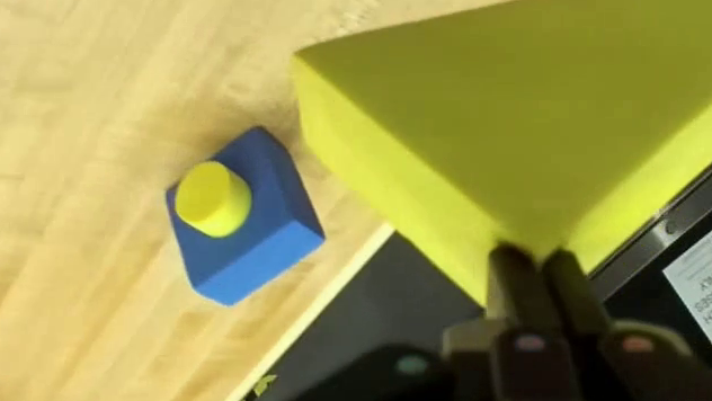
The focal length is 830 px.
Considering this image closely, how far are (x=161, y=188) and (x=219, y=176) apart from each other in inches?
2.46

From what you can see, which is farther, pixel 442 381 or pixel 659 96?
pixel 659 96

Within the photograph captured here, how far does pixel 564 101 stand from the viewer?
18.0 cm

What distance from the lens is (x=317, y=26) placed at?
1.523ft

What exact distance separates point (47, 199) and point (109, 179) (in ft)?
0.120

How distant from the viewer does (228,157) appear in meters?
0.504

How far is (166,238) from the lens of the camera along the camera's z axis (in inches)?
21.88

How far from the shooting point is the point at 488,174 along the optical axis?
16.5 cm

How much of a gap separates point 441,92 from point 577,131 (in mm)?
31

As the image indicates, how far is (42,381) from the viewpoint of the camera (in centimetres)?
62.8

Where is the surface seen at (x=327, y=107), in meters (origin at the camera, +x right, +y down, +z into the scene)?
(-0.007, -0.022, 0.194)

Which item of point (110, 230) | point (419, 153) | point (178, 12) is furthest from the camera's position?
point (110, 230)

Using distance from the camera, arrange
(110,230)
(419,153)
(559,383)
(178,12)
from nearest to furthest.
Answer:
(559,383) → (419,153) → (178,12) → (110,230)

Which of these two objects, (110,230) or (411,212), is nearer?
(411,212)

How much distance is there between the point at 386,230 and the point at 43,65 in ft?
0.972

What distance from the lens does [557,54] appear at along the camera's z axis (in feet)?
0.632

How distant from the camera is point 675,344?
12.5cm

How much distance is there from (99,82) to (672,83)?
0.330 metres

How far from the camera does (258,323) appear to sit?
0.677 m

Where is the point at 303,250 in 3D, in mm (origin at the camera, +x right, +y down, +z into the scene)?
(-30, 29, 482)

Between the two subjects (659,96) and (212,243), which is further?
(212,243)

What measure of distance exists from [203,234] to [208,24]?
12.4cm

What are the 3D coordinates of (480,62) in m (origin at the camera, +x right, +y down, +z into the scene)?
(0.029, -0.032, 0.191)
